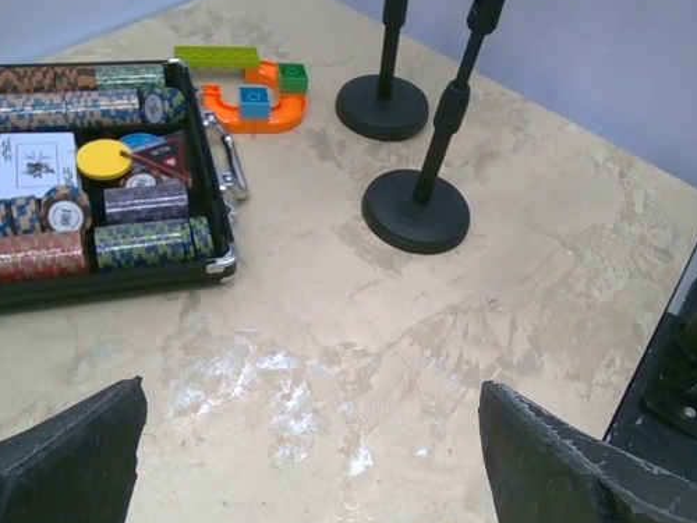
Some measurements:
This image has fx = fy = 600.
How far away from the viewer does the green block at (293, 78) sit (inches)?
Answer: 26.8
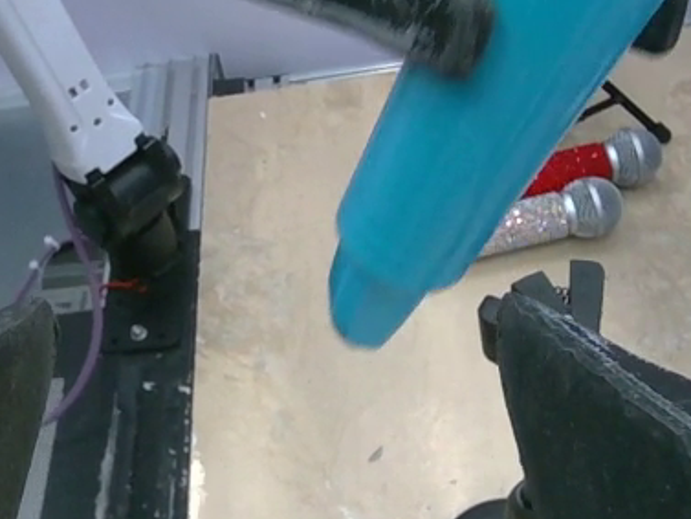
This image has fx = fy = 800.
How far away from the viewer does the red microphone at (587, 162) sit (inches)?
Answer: 27.5
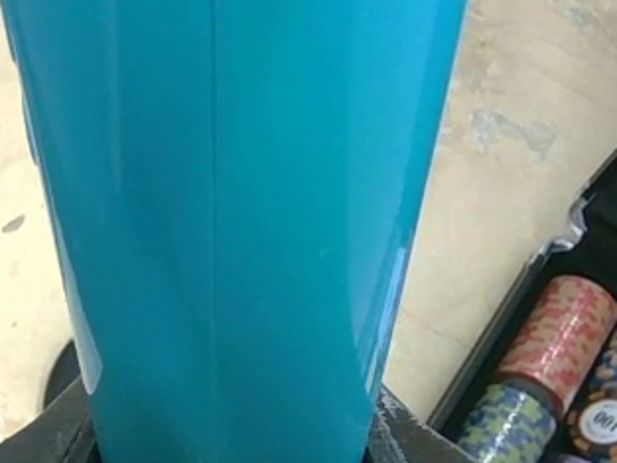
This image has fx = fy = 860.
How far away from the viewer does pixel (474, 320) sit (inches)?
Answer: 19.2
